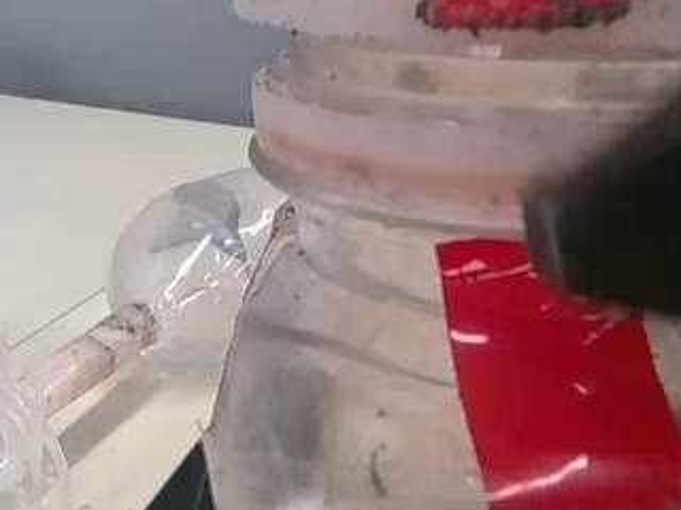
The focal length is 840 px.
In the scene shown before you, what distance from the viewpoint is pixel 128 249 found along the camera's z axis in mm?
294

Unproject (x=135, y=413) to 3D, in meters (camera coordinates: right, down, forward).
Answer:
(-0.070, 0.055, 0.290)

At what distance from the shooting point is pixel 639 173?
6.0 centimetres

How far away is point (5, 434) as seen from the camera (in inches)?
8.61

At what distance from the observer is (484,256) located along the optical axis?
6.2cm

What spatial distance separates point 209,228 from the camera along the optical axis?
0.977 ft

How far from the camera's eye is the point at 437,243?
63 mm

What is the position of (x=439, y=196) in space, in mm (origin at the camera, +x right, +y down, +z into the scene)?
(7, -4, 62)

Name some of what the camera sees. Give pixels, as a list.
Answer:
- wine glass [62,385]

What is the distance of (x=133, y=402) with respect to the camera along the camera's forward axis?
0.968 ft

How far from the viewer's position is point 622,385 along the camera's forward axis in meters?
0.06
